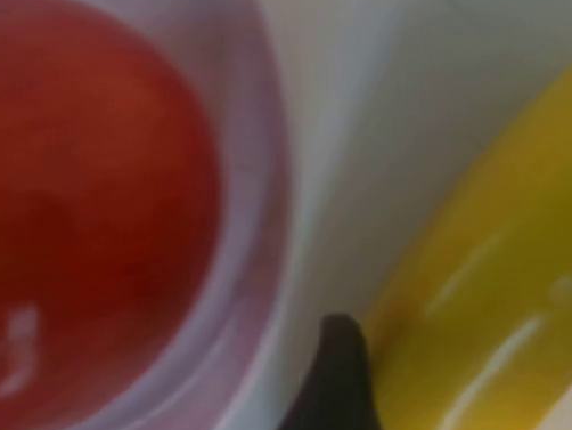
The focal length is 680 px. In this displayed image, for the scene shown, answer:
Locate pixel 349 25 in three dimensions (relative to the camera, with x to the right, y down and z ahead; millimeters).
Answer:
(13, -40, 146)

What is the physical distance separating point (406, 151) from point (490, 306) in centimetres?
4.7

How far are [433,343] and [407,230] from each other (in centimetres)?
4.1

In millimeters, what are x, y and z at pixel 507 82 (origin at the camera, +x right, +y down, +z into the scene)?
(44, -26, 140)

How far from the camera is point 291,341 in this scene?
15.9 centimetres

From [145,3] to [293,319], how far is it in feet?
0.261

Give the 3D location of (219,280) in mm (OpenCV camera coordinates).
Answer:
(-16, 15, 162)

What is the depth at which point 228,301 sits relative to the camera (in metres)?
0.161

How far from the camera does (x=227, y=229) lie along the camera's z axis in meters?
0.160

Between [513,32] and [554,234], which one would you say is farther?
[513,32]

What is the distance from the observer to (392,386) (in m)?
0.114

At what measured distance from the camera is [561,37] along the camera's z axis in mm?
136

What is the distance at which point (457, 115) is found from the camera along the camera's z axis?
0.143 m

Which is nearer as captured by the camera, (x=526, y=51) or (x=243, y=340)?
(x=526, y=51)

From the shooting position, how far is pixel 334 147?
150 millimetres

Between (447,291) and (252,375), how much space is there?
6.2cm

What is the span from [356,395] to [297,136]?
0.243 feet

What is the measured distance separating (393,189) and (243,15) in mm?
50

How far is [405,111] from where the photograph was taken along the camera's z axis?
0.145 metres

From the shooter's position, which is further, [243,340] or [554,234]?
[243,340]

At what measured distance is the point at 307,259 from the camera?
15.6 centimetres

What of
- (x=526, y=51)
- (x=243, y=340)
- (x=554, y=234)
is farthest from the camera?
(x=243, y=340)

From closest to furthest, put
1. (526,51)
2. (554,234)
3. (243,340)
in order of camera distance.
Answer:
(554,234) → (526,51) → (243,340)
